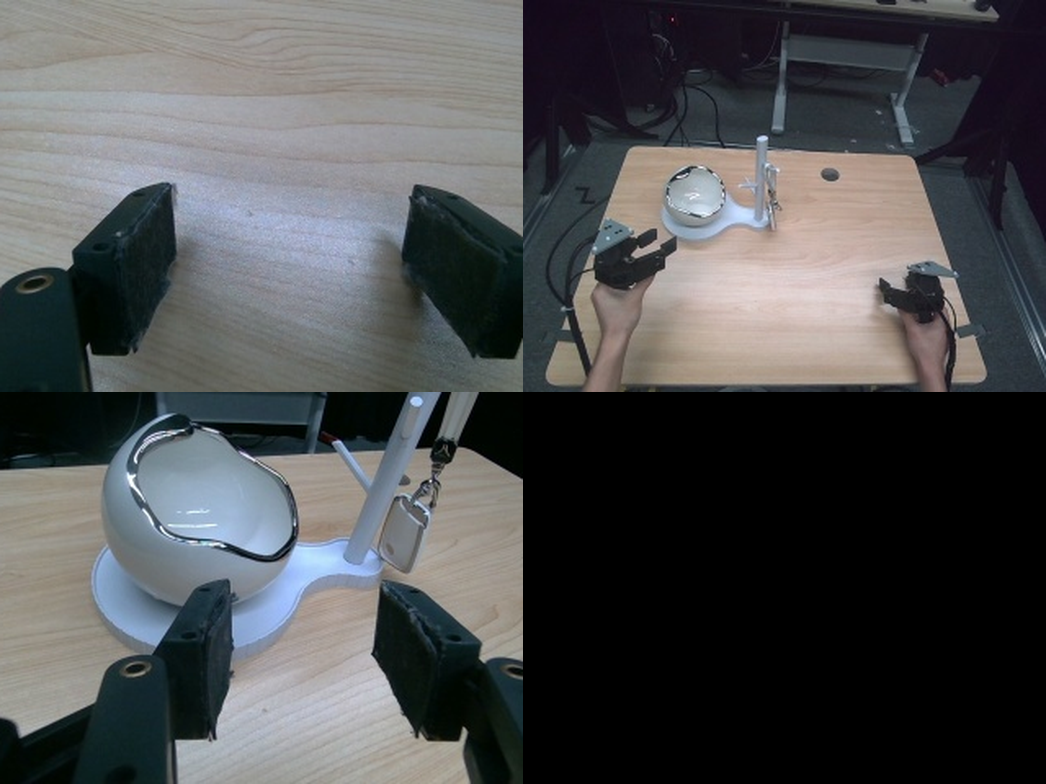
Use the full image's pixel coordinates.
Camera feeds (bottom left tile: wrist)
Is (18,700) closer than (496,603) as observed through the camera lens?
Yes

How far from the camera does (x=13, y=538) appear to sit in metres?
0.32

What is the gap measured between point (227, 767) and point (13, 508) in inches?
12.41

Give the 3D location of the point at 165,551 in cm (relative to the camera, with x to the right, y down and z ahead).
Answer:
(-5.4, -2.1, 20.1)

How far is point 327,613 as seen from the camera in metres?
0.30

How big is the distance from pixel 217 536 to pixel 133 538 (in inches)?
4.05

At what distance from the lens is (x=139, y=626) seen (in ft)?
0.82

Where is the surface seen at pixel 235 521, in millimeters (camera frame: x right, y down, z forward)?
(-21, -56, 302)

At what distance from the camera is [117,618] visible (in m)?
0.25

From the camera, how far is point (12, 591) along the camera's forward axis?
0.27 meters

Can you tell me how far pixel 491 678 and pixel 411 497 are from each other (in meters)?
0.24

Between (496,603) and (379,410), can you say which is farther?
(379,410)

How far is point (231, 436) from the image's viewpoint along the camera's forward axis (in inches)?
80.20

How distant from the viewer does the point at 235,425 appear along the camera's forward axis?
2.03m

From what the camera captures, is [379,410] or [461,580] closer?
[461,580]

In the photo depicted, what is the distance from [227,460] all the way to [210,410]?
1456 mm

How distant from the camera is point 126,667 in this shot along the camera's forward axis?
0.07 m
